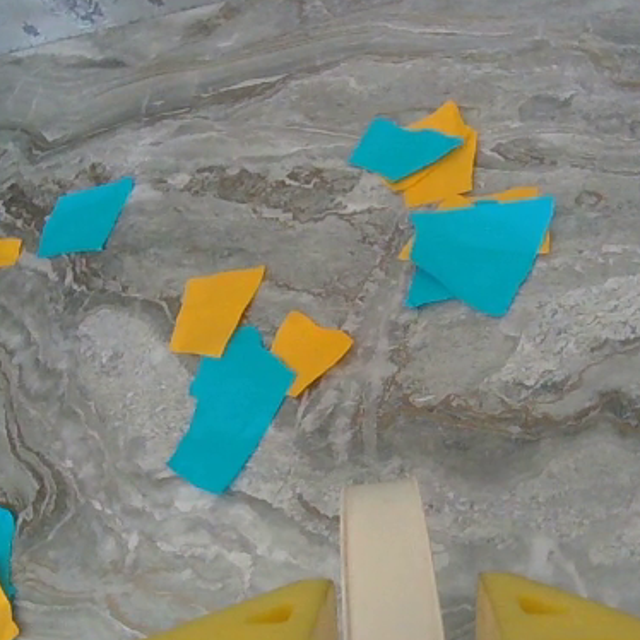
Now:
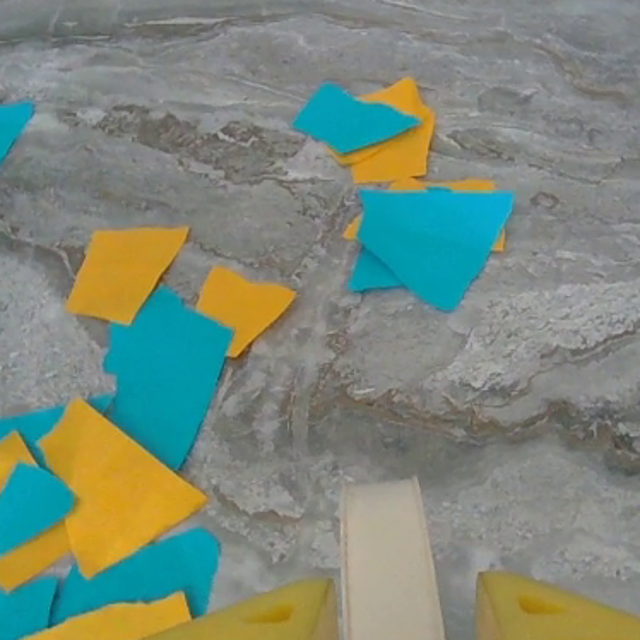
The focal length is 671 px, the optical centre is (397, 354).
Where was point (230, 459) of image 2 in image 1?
[310, 470]
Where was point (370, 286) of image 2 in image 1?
[425, 301]
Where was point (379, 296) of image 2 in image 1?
[434, 310]
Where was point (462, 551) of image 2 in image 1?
[522, 541]
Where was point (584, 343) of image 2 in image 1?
[633, 332]
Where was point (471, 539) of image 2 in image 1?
[530, 529]
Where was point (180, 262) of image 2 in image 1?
[259, 299]
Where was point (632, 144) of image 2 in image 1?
out of view
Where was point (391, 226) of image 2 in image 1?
[440, 244]
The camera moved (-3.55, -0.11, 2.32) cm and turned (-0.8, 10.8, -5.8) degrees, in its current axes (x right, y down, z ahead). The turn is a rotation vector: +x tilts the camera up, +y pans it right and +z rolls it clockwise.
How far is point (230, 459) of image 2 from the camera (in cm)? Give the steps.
In image 1: (310, 470)
Lens distortion: small
Corrected for the turn = (310, 470) rotated by (0.8, -10.8, 5.8) degrees = (166, 449)
Parallax in x = 166 - 230 = -64 px
Pixels from centre = 166 - 397 = -231 px
Depth = (focal length * move right - pixels from centre * move ahead) / parallax = (671 * (-3.55) - (-231) * 2.32) / (-64) = (-2382.05 - (-535.92)) / (-64) = -1846.13 / (-64) = 28.8 cm
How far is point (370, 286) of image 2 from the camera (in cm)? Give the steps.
In image 1: (425, 301)
Lens distortion: small
Corrected for the turn = (425, 301) rotated by (0.8, -10.8, 5.8) degrees = (304, 288)
Parallax in x = 304 - 370 = -66 px
Pixels from centre = 304 - 397 = -93 px
Depth = (focal length * move right - pixels from centre * move ahead) / parallax = (671 * (-3.55) - (-93) * 2.32) / (-66) = (-2382.05 - (-215.76)) / (-66) = -2166.29 / (-66) = 32.8 cm
